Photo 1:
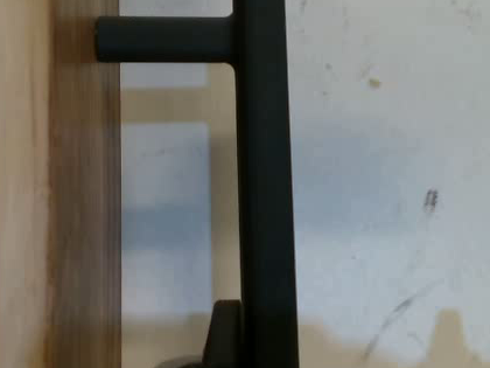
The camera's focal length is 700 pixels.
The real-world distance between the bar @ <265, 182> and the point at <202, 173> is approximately 98 mm.
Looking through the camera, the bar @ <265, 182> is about 175 mm away.
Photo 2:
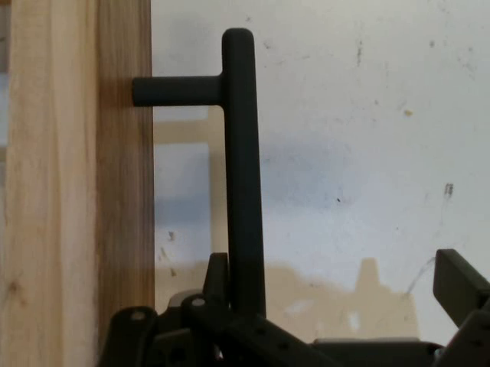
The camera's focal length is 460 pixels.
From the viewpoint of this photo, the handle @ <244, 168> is 180 mm away.
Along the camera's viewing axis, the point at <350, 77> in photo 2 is 280 mm out.
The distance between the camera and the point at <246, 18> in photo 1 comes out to 185 mm.
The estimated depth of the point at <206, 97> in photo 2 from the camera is 192 mm.
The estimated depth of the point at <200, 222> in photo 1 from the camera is 267 mm.
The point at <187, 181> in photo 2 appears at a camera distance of 271 mm.
